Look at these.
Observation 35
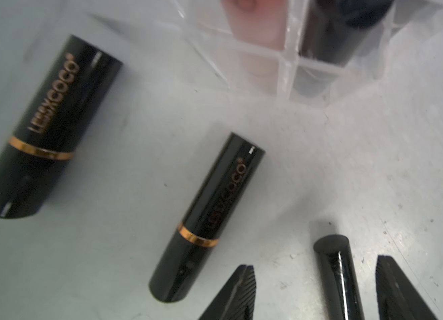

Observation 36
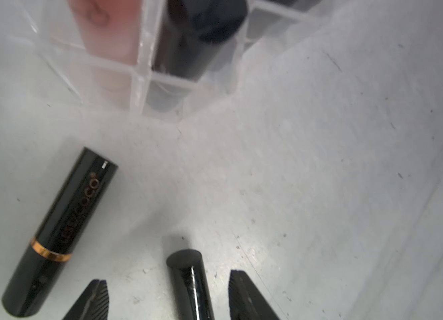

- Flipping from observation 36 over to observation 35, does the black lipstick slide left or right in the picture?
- Right
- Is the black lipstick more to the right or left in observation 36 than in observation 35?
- Left
